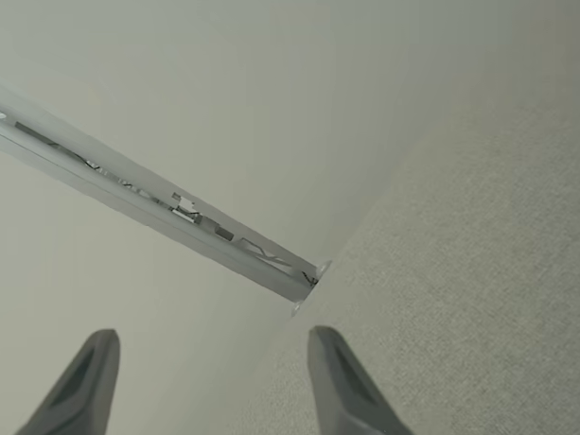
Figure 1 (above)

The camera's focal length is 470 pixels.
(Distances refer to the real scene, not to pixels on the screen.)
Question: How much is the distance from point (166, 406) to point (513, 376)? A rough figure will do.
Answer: 66 cm

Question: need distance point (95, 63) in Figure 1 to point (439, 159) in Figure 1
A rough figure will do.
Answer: 47 cm

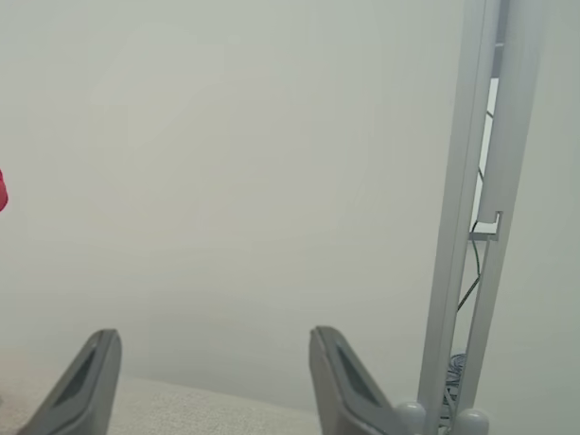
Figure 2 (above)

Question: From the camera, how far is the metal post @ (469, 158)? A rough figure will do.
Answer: 58 cm

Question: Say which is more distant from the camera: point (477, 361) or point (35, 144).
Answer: point (35, 144)

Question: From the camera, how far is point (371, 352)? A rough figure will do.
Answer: 63 cm

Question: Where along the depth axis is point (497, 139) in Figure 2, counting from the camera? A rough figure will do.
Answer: 57 cm

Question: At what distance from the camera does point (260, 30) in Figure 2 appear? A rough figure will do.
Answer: 61 cm

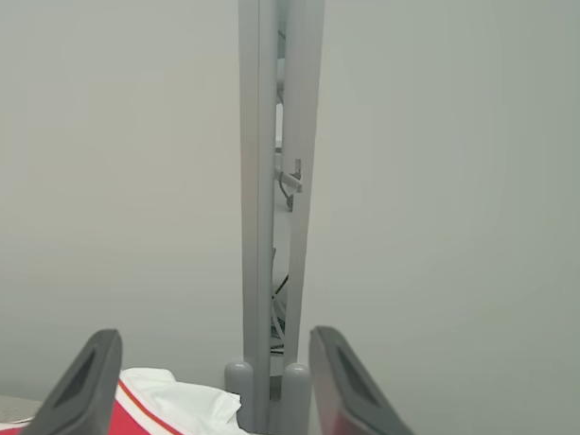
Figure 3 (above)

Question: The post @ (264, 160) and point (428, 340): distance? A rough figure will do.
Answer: 27 cm

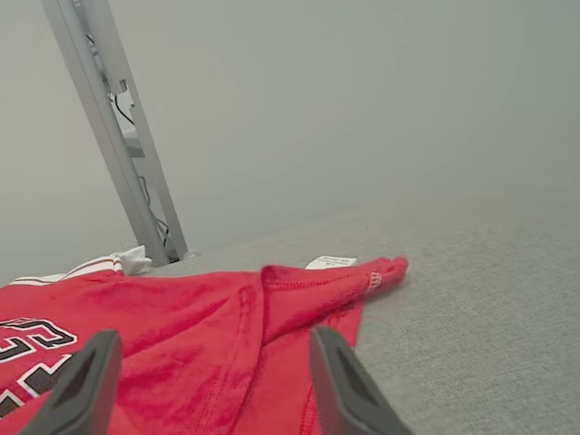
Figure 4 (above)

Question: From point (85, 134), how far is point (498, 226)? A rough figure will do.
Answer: 51 cm

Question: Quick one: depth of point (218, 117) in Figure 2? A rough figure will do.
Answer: 64 cm

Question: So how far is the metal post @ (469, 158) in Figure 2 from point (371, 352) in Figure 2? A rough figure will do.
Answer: 26 cm

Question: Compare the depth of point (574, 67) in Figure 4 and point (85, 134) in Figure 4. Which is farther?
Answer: point (574, 67) in Figure 4

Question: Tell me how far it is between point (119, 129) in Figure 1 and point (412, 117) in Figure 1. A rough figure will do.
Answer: 42 cm

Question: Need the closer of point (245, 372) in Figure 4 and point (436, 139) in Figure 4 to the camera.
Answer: point (245, 372) in Figure 4

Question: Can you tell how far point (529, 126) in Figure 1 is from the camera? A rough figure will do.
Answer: 33 cm

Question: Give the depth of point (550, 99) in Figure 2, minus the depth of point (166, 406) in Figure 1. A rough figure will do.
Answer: -19 cm

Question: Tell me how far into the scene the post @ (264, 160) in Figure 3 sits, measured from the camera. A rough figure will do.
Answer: 51 cm

